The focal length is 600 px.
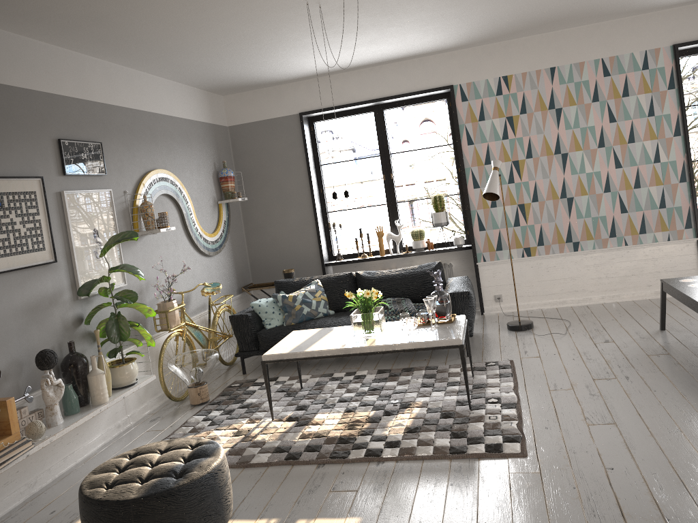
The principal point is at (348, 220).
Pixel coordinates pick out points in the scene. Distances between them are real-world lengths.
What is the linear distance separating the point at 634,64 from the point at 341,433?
195 inches

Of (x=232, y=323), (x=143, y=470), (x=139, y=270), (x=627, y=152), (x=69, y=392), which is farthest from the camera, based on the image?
(x=627, y=152)

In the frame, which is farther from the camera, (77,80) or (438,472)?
(77,80)

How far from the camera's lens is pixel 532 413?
3.88 meters

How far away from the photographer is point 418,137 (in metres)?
37.6

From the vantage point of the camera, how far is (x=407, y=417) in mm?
4043

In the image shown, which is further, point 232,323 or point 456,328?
point 232,323

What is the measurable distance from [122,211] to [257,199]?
8.07 feet

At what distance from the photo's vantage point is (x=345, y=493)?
10.5 ft

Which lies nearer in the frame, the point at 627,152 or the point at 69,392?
the point at 69,392

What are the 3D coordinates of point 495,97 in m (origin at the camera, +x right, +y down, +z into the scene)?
(1.62, -1.37, 6.70)

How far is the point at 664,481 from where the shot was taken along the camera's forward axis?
287 centimetres

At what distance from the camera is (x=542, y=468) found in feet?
10.3

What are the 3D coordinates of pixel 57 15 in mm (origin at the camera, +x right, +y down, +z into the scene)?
(-1901, -1339, 3934)

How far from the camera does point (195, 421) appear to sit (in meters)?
4.62

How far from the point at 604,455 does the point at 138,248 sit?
393 centimetres

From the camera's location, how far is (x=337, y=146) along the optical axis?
1528 inches

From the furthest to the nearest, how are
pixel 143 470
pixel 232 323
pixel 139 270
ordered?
pixel 232 323, pixel 139 270, pixel 143 470

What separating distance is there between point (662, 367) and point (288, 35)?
3941 mm

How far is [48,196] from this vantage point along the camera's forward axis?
4.27 m

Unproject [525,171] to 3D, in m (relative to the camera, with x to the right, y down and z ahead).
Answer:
(1.96, -0.54, 6.69)

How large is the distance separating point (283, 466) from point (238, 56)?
369 centimetres

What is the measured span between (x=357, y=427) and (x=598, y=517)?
1.73m
